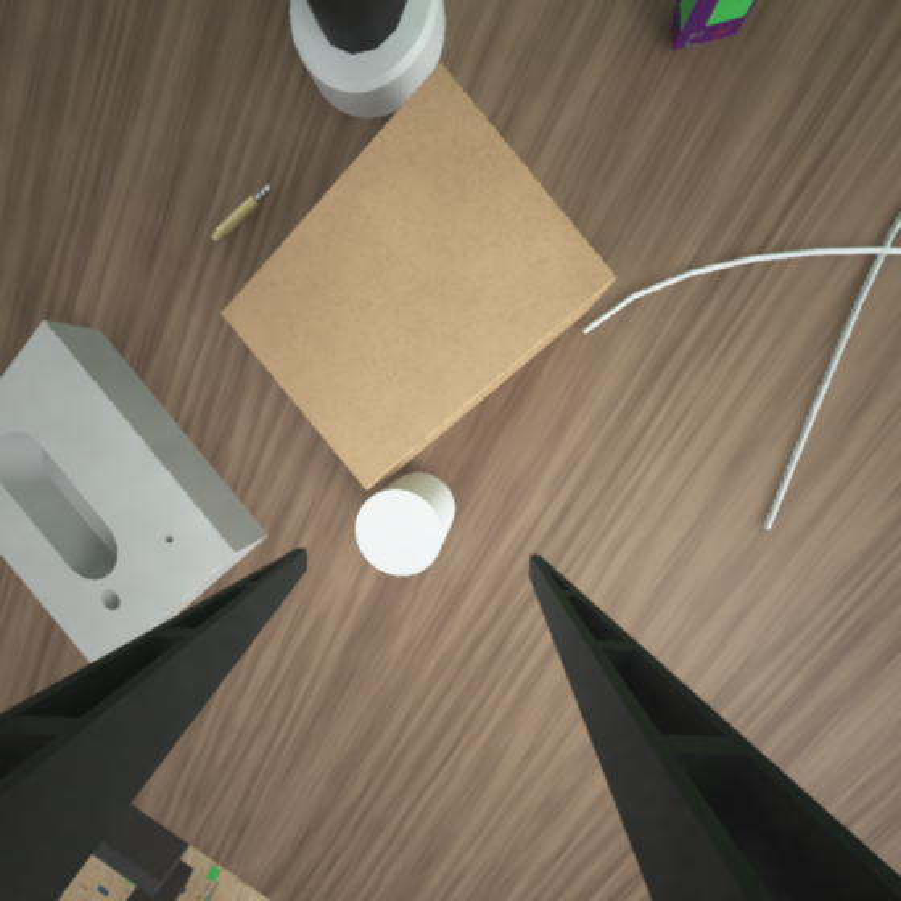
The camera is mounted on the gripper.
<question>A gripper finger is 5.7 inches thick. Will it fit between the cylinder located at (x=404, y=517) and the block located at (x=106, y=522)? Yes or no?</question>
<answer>no</answer>
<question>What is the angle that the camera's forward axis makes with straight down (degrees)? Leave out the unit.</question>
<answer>11</answer>
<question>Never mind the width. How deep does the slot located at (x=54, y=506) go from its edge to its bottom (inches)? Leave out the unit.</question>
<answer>1.1</answer>
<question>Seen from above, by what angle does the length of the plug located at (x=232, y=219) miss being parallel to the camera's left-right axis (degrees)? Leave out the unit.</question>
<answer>33</answer>
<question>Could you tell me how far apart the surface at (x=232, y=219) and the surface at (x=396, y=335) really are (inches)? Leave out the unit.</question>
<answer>6.6</answer>
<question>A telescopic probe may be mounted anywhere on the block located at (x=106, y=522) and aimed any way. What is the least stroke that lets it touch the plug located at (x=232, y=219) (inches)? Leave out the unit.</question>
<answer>4.9</answer>
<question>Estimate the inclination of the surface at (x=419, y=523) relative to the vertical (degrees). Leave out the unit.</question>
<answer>90</answer>
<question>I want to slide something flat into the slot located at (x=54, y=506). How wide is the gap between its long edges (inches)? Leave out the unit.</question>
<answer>2.2</answer>
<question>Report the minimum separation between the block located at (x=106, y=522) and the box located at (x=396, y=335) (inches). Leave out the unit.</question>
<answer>4.6</answer>
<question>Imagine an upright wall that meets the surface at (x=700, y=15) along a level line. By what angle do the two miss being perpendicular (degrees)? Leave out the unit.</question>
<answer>90</answer>
